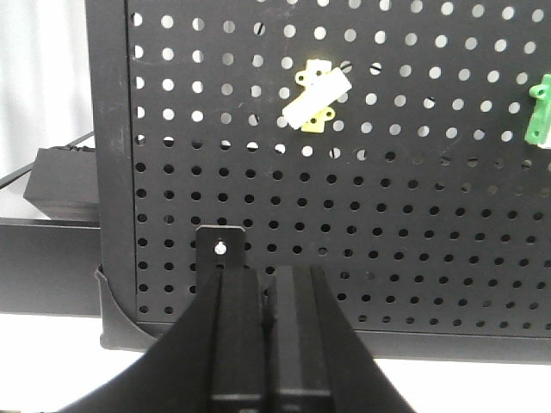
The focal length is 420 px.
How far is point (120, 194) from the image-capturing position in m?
0.250

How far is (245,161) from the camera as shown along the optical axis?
245mm

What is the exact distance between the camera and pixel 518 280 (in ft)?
0.906

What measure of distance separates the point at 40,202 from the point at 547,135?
31.7 centimetres

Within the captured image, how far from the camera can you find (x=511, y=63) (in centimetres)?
23.0

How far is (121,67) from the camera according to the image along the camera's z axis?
0.745 ft

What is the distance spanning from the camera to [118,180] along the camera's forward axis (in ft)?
0.810

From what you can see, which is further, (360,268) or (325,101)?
(360,268)

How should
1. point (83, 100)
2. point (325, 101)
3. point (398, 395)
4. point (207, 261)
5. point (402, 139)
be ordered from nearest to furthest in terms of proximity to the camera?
1. point (398, 395)
2. point (325, 101)
3. point (402, 139)
4. point (207, 261)
5. point (83, 100)

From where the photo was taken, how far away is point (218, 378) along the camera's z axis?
0.071 meters

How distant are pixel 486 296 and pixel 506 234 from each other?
0.145 ft

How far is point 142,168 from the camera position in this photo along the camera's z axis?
249mm

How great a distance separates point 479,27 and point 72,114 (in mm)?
915

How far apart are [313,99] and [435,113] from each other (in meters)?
0.072

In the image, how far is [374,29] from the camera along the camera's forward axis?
0.223 m

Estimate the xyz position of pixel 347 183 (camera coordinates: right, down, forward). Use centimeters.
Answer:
(4.8, -0.3, 25.0)

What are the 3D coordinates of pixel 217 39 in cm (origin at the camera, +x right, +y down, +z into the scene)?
(-2.5, -7.8, 22.4)

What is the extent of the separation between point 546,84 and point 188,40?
0.191 metres

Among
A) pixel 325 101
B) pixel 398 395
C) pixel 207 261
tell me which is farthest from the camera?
pixel 207 261

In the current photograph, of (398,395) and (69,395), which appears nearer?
(398,395)

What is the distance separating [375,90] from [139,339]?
21.5 cm

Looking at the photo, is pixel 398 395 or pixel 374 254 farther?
pixel 374 254

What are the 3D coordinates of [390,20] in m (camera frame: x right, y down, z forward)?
(0.065, -0.087, 0.222)
